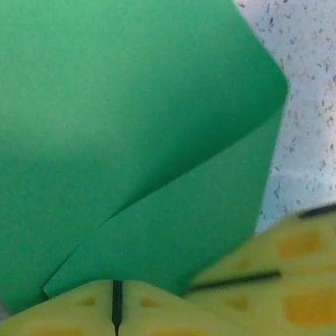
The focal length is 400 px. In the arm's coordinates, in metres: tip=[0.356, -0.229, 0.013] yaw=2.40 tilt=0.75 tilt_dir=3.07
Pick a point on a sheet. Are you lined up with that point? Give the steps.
Sheet: at (42, 87)
Spot straight below the gripper: (118, 302)
Error right in the picture ≈ -0.018 m
Error up in the picture ≈ 0.049 m
Picture right, in the arm's axes = (cos(yaw), sin(yaw)) = (cos(2.40), sin(2.40)) = (-0.737, 0.675)
Picture up, in the arm's axes = (-sin(yaw), cos(yaw)) = (-0.675, -0.737)
Move = error right × picture right + error up × picture up = -0.018 × (-0.737, 0.675) + 0.049 × (-0.675, -0.737) = (-0.020, -0.048) m
Goal = tip + move = (0.356, -0.229) + (-0.020, -0.048) = (0.336, -0.277) m
Distance to move = √((-0.020)² + (-0.048)²) = 0.052 m
Lined up (within 0.02 m)? 0.052 ≥ 0.02, so no
